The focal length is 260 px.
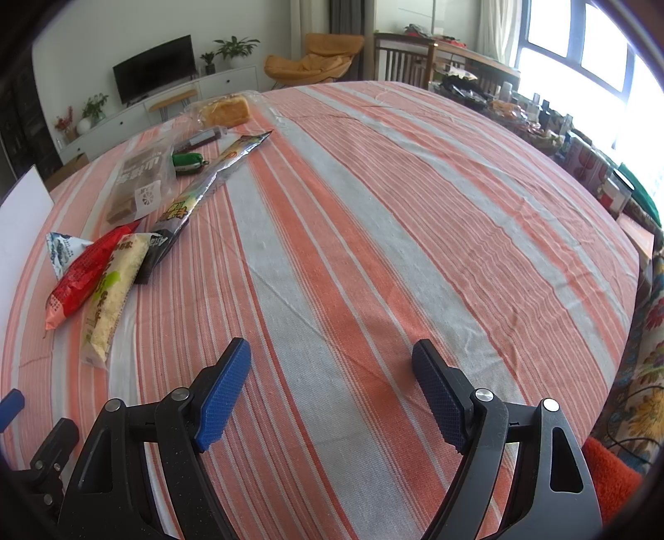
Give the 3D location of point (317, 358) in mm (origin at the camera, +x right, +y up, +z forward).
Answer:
(-6, -40, 119)

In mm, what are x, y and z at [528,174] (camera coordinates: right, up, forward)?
(265, 134, 244)

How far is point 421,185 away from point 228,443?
23.2 cm

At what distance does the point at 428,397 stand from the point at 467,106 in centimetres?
82.7

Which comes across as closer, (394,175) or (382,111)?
(394,175)

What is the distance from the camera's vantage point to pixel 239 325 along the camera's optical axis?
0.13m

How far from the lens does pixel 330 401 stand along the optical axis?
10.6cm

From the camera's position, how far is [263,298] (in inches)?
5.51

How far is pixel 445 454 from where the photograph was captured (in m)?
0.09

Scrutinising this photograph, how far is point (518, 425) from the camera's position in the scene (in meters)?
0.05

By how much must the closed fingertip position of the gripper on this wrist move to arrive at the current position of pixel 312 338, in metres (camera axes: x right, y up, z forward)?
(-0.009, 0.005, -0.004)

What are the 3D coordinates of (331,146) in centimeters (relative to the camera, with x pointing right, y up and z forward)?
(0.3, 14.0, 25.4)

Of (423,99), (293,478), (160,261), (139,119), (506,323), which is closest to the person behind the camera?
(293,478)

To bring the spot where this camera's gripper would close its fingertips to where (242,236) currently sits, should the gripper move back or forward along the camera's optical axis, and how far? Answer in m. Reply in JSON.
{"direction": "forward", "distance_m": 0.041}

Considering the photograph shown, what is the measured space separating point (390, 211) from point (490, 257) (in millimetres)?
82

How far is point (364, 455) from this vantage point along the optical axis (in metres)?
0.09

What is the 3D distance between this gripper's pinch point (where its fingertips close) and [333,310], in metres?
0.02

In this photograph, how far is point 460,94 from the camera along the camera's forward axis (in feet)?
1.92

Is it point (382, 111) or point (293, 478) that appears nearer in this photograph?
point (293, 478)

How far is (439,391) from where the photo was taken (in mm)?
80

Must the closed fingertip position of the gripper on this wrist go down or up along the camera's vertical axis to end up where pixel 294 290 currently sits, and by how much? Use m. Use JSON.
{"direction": "up", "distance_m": 0.027}

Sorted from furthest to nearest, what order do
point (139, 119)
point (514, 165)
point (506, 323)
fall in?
point (139, 119), point (514, 165), point (506, 323)

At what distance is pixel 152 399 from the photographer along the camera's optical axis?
0.10 meters

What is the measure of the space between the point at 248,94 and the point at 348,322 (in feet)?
1.16

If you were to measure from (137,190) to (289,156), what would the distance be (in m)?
0.16

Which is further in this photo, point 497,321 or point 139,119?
point 139,119

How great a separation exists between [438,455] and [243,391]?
96 millimetres
